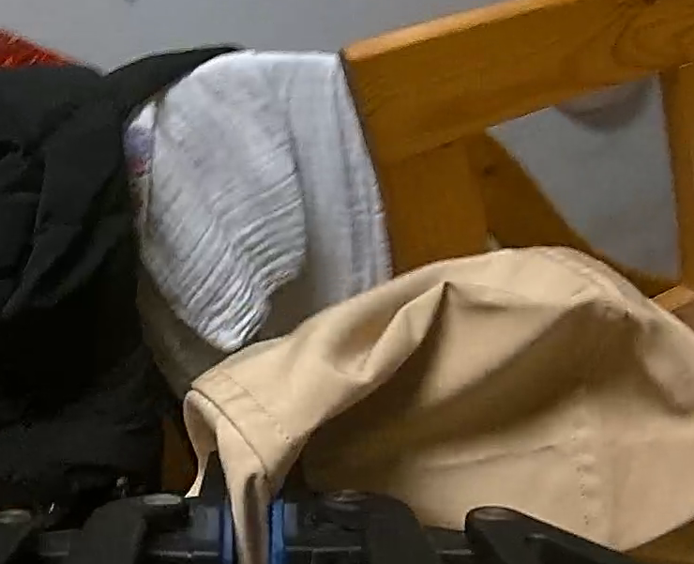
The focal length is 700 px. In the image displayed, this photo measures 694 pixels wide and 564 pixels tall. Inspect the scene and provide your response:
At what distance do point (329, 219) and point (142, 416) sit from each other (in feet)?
0.95

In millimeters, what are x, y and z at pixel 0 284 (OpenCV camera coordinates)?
(-265, 1, 497)

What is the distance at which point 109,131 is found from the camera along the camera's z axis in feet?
1.97

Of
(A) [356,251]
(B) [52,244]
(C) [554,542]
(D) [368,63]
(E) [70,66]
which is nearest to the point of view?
(C) [554,542]

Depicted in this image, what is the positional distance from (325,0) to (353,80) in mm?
1728

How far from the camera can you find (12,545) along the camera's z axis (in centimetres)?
8.1

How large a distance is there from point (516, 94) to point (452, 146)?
0.04 m

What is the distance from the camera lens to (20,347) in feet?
1.77

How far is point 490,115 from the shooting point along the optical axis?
1.079 feet

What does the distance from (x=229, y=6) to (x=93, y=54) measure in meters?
0.39

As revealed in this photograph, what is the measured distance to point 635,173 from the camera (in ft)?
7.37

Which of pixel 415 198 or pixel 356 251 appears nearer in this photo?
pixel 415 198

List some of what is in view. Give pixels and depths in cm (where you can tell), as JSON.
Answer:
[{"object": "tan coat", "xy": [554, 400]}, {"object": "white cloth", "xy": [254, 184], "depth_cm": 70.3}]

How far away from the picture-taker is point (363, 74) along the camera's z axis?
30.4 centimetres

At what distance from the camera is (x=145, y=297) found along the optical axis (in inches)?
26.62

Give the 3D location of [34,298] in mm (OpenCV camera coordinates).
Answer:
(-241, 12, 511)

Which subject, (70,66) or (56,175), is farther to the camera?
(70,66)

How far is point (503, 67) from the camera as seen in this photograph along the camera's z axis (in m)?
0.32
